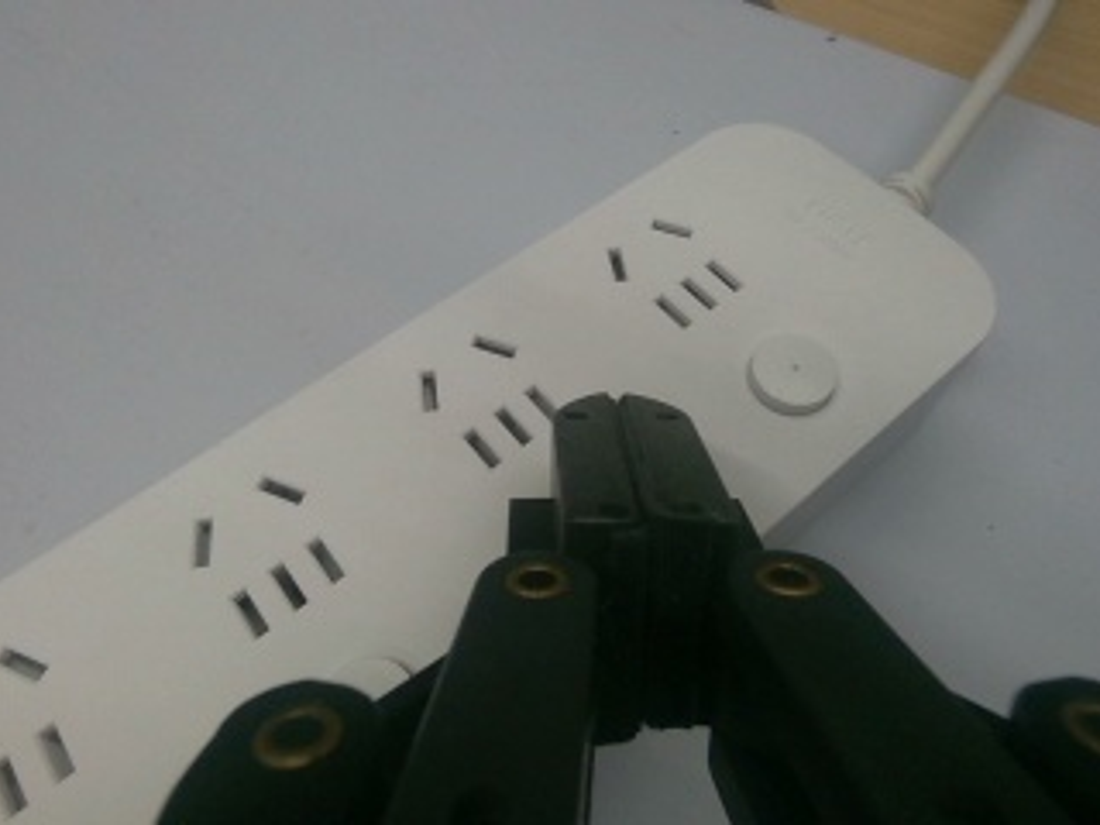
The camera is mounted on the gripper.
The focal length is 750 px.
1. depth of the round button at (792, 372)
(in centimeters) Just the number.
12
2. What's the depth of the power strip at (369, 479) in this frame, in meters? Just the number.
0.12
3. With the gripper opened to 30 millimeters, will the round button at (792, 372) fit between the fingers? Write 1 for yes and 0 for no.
1
